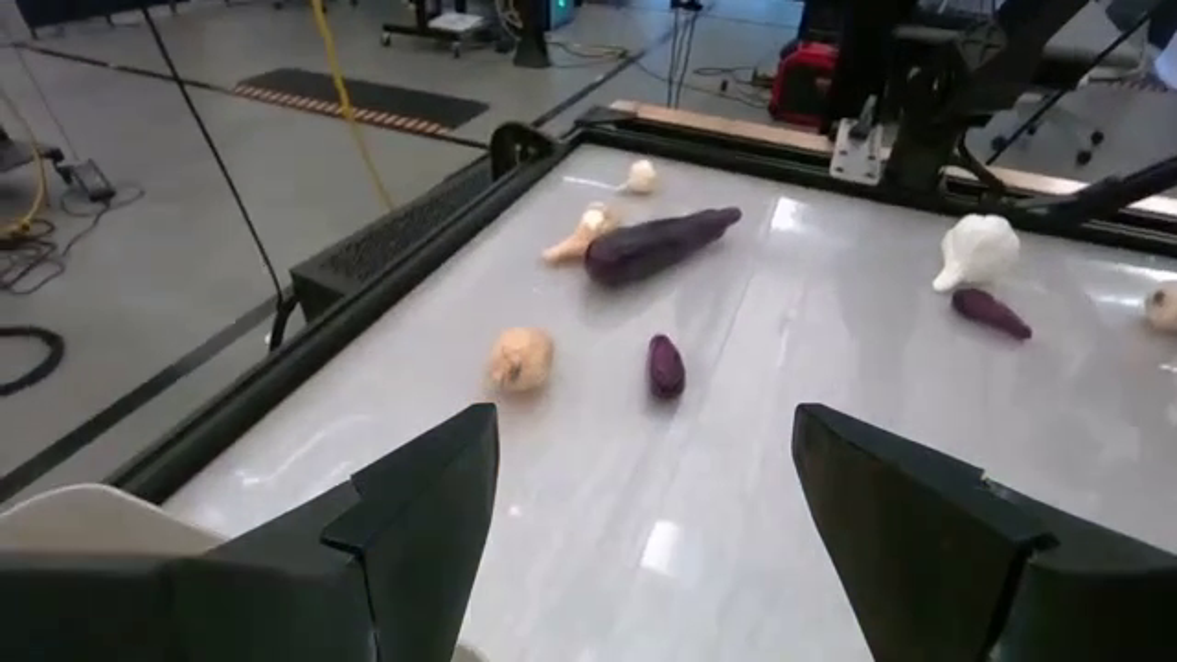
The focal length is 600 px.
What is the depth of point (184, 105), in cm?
314.0
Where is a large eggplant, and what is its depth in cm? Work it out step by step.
Pixel: (639, 249)
Opposite edges: (658, 220), (669, 265)
Apparent span = √((669 − 658)² + (265 − 220)²) = 46 px
Real span ≈ 3.7 cm
Distance from the camera = focal length × real span ÷ apparent span = 600 × 3.7 ÷ 46 = 48.3 cm
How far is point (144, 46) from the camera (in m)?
3.92
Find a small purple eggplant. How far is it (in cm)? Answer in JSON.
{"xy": [975, 302], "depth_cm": 45.9}
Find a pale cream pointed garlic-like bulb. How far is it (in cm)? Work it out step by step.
Pixel: (598, 219)
Opposite edges: (556, 263), (609, 210)
Apparent span = √((609 − 556)² + (263 − 210)²) = 75 px
Real span ≈ 6.3 cm
Distance from the camera = focal length × real span ÷ apparent span = 600 × 6.3 ÷ 75 = 50.4 cm
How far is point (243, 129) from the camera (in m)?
2.91
